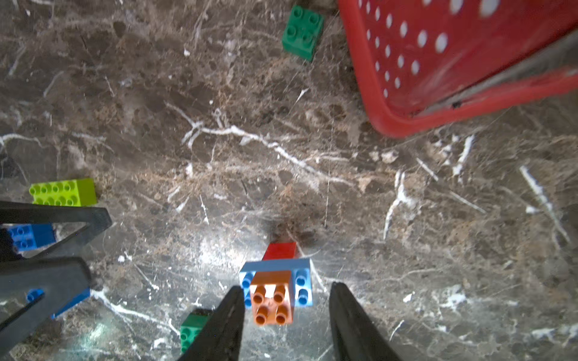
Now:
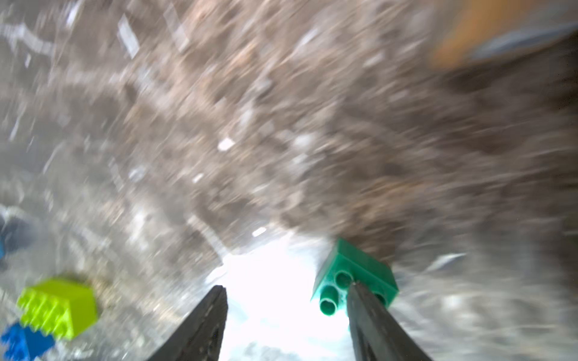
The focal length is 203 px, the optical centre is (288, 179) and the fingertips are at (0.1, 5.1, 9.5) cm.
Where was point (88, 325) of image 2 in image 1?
[91, 202]
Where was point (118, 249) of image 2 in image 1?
[113, 141]
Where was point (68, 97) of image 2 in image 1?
[67, 36]
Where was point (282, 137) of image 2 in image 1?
[220, 42]
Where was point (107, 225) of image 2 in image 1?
[103, 125]
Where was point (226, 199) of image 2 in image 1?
[189, 86]
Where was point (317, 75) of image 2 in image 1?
[235, 7]
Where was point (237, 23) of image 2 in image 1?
out of view
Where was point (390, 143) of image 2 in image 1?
[272, 38]
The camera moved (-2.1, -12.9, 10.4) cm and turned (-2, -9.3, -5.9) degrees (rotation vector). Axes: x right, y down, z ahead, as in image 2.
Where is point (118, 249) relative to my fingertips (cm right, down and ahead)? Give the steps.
Match in image 1: (113, 141)
Lens distortion: small
Corrected for the turn = (113, 141) rotated by (2, 9.3, 5.9) degrees = (167, 124)
Disparity in y = 124 - 249 = -125 px
Pixels from centre = 124 - 179 = -55 px
Depth = (focal length * move down - pixels from centre * move ahead) / disparity = (203 * (-12.9) - (-55) * 10.4) / (-125) = (-2618.7 - (-572)) / (-125) = -2046.7 / (-125) = 16.4 cm
Right of the camera: about -13.8 cm
Down from the camera: about 5.3 cm
From the fingertips = (right, down, depth) - fingertips = (-13.8, 5.3, 16.4) - (0.1, 5.1, 9.5) = (-13.9, 0.2, 6.9) cm
Between the fingers? no
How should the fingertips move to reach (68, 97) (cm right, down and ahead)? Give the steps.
Match in image 1: (67, 36)
Lens distortion: small
Corrected for the turn = (67, 36) rotated by (2, 9.3, 5.9) degrees = (138, 28)
Disparity in x = 138 - 68 = 70 px
Pixels from centre = 138 - 288 = -150 px
Depth = (focal length * move right - pixels from centre * move ahead) / disparity = (203 * (-2.1) - (-150) * 10.4) / 70 = (-426.3 - (-1560)) / 70 = 1133.7 / 70 = 16.2 cm
Right of the camera: about -17.7 cm
Down from the camera: about -6.1 cm
From the fingertips = (right, down, depth) - fingertips = (-17.7, -6.1, 16.2) - (0.1, 5.1, 9.5) = (-17.8, -11.2, 6.7) cm
Between the fingers? no
